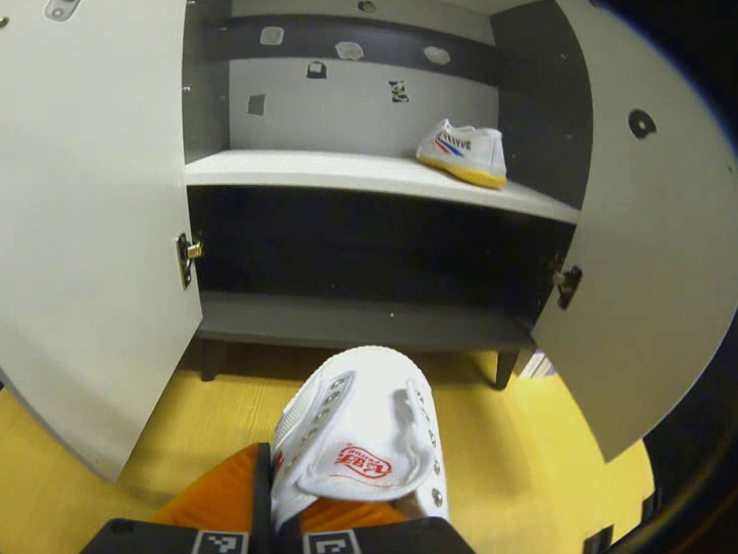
Give me the range from the camera to pixel (460,407). (in millimetres) Digits only.
Answer:
453
In this picture, how far from the camera is pixel (32,248), in millimetres? Digits only.
Answer:
95
What depth does the camera see pixel (293,222) at, in millimetres? Digits only.
Answer:
579
